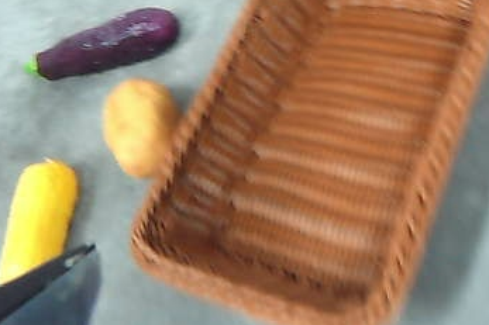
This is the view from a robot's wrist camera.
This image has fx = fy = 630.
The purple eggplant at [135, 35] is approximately 0.039 m in width.
